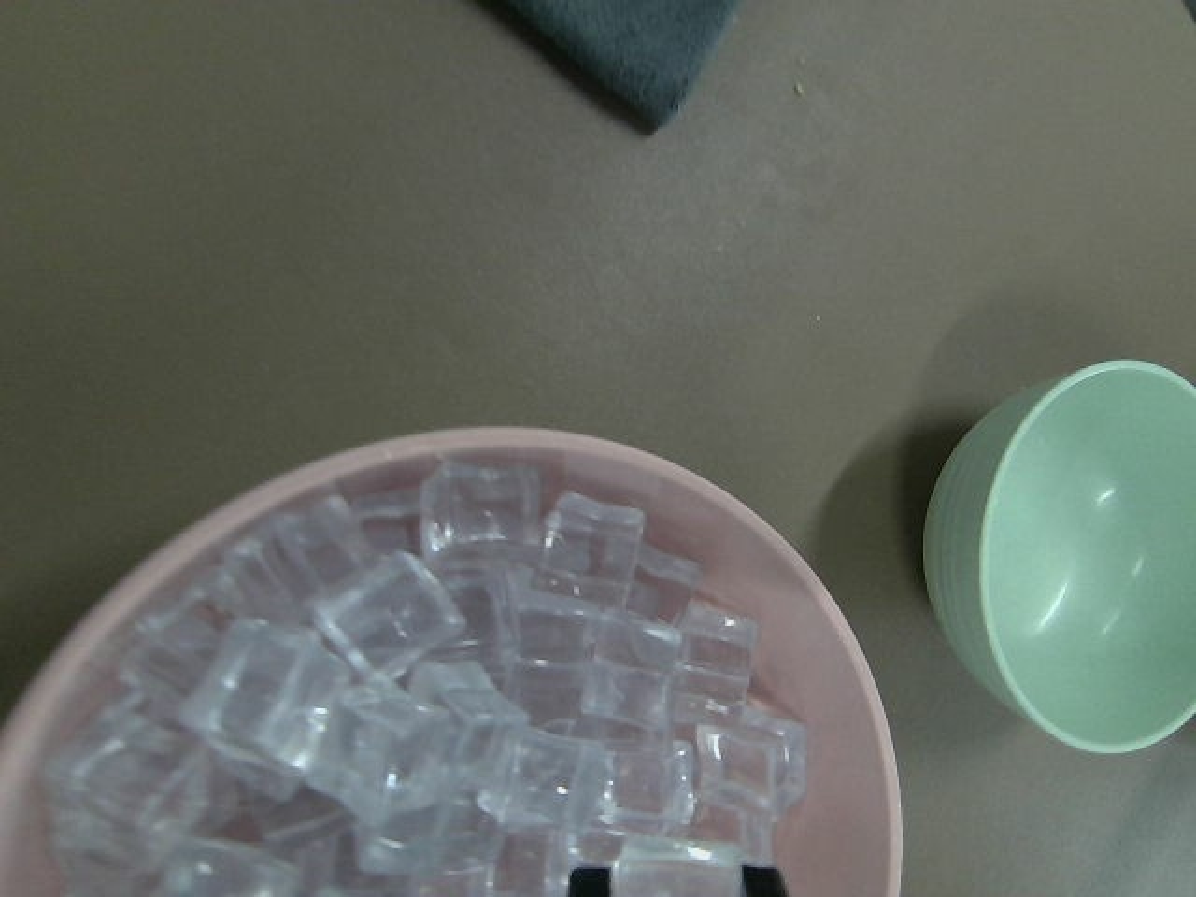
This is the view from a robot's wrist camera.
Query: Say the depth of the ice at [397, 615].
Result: The ice at [397, 615] has a depth from the camera of 19.4 centimetres.
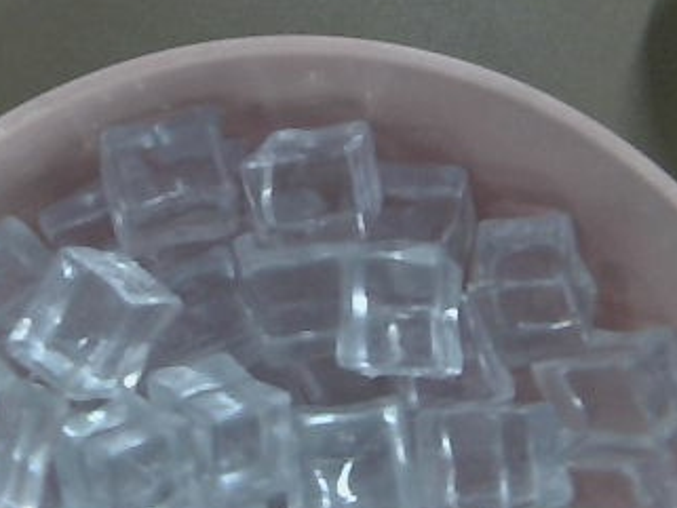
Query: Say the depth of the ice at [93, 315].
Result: The ice at [93, 315] has a depth from the camera of 19.0 centimetres.
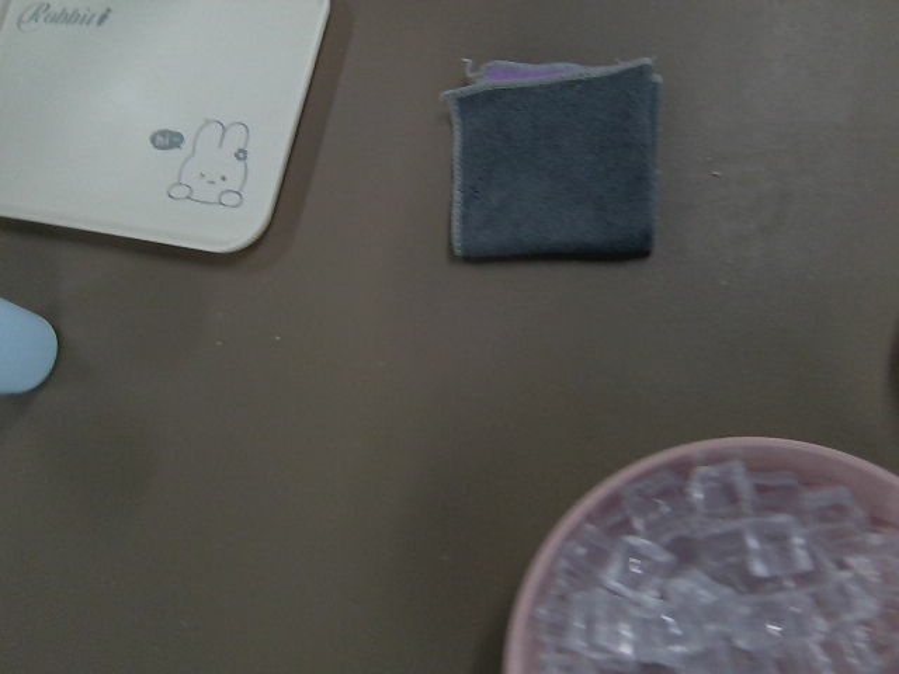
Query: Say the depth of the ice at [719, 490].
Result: The ice at [719, 490] has a depth from the camera of 29.5 centimetres.
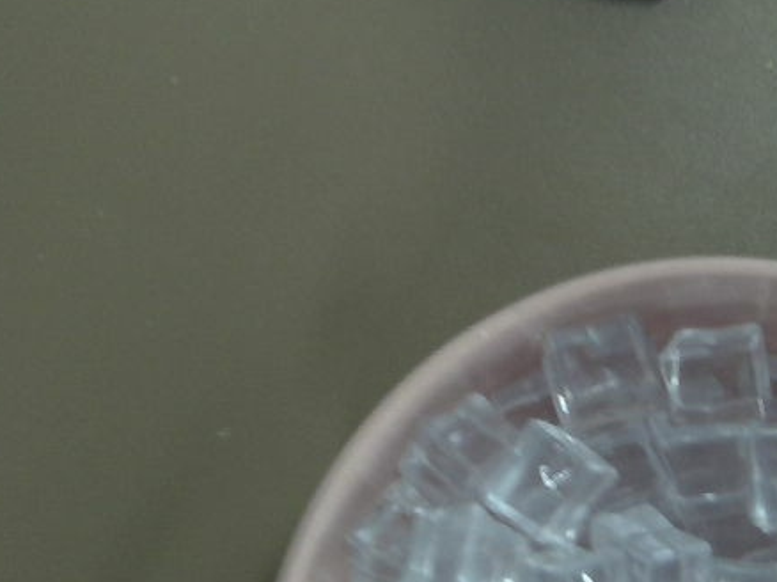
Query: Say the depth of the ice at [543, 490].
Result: The ice at [543, 490] has a depth from the camera of 20.2 centimetres.
